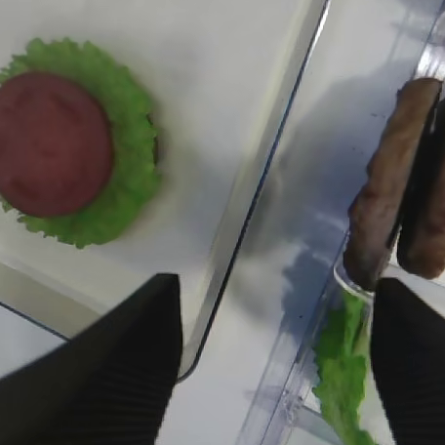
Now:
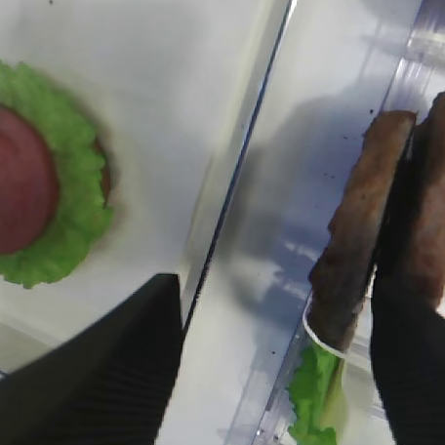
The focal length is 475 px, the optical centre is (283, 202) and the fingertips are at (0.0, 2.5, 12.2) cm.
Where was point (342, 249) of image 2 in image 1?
[378, 185]
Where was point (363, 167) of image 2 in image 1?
[397, 118]
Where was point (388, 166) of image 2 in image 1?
[419, 116]
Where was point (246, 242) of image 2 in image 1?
[275, 223]
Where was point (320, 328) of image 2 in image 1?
[355, 266]
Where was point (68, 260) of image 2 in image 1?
[118, 222]
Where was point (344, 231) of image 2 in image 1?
[381, 169]
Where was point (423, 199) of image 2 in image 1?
out of view
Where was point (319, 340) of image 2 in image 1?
[351, 283]
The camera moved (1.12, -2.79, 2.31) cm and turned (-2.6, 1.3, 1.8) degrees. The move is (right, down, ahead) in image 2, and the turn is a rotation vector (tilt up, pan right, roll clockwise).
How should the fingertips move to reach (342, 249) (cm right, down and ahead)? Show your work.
Match in image 1: (378, 185)
Lens distortion: small
With the camera's turn undone = (378, 185) rotated by (2.6, -1.3, -1.8) degrees = (366, 161)
Parallax in y = 161 - 249 = -88 px
Pixels from centre = 161 - 202 = -41 px
Depth = (focal length * move down - pixels from centre * move ahead) / parallax = (475 * (-2.79) - (-41) * 2.31) / (-88) = (-1325.25 - (-94.71)) / (-88) = -1230.54 / (-88) = 14.0 cm
Right of the camera = (x - centre x) * depth / focal length = (342 - 283) * 14.0 / 475 = 1.7 cm
Down from the camera = (y - centre y) * depth / focal length = (249 - 202) * 14.0 / 475 = 1.4 cm
Offset = (right, down, depth) - fingertips = (1.7, 1.4, 14.0) - (0.0, 2.5, 12.2) = (1.7, -1.1, 1.8) cm
Between the fingers? no
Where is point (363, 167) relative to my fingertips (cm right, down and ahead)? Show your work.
Match in image 1: (397, 118)
Lens distortion: small
With the camera's turn undone = (397, 118) rotated by (2.6, -1.3, -1.8) degrees = (384, 93)
Parallax in y = 93 - 167 = -74 px
Pixels from centre = 93 - 202 = -109 px
Depth = (focal length * move down - pixels from centre * move ahead) / parallax = (475 * (-2.79) - (-109) * 2.31) / (-74) = (-1325.25 - (-251.79)) / (-74) = -1073.46 / (-74) = 14.5 cm
Right of the camera = (x - centre x) * depth / focal length = (363 - 283) * 14.5 / 475 = 2.4 cm
Down from the camera = (y - centre y) * depth / focal length = (167 - 202) * 14.5 / 475 = -1.1 cm
Offset = (right, down, depth) - fingertips = (2.4, -1.1, 14.5) - (0.0, 2.5, 12.2) = (2.4, -3.6, 2.3) cm
Between the fingers? no
